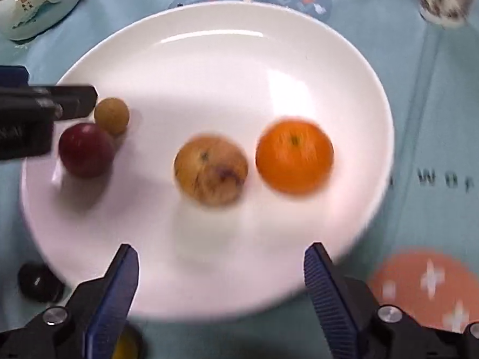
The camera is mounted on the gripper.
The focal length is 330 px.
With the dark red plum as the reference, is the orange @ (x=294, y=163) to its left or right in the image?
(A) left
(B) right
(B)
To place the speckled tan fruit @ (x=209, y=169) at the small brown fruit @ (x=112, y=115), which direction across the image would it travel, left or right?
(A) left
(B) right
(A)
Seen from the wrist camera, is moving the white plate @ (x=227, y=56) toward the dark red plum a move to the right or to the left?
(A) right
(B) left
(B)
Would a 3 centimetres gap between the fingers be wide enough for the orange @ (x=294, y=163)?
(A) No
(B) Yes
(A)
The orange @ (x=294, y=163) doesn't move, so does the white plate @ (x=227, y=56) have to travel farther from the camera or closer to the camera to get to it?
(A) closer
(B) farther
(A)
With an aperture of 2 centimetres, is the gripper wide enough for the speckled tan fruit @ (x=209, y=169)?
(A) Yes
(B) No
(B)
